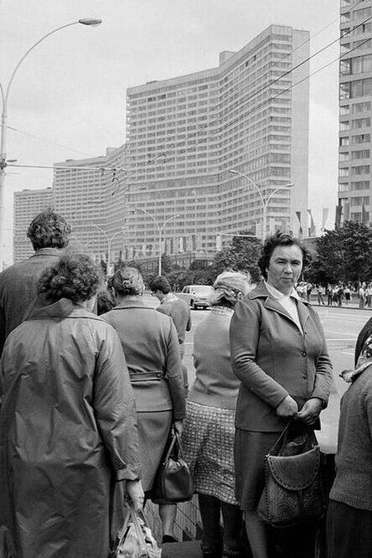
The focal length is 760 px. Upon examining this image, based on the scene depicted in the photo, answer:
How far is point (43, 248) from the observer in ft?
16.0

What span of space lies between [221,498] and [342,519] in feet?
5.78

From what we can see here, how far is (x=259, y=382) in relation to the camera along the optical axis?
150 inches

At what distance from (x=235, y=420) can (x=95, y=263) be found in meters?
1.14

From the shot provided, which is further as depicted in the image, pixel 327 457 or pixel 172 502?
pixel 172 502

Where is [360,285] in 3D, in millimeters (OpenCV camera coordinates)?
(13857, 498, 60438)

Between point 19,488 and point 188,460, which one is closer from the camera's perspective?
point 19,488

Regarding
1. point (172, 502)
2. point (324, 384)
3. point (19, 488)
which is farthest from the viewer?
point (172, 502)

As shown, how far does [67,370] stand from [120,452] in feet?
1.39

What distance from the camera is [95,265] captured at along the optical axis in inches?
144

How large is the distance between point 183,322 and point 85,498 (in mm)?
5537

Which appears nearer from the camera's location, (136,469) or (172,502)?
(136,469)

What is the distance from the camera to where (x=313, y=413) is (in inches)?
151

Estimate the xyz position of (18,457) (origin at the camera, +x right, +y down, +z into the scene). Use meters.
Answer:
(-0.73, 0.78, 3.32)

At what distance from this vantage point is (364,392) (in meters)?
2.79

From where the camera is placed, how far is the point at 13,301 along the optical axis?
464 centimetres

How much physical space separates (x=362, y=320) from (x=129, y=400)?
33713mm

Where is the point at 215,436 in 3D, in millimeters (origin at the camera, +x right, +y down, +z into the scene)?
(182, 964, 4652)

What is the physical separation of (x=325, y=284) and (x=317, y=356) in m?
67.6

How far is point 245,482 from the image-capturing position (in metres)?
3.91

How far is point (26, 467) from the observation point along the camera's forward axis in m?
3.31

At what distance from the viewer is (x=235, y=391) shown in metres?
4.71

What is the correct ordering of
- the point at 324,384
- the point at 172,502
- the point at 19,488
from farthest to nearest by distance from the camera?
the point at 172,502
the point at 324,384
the point at 19,488
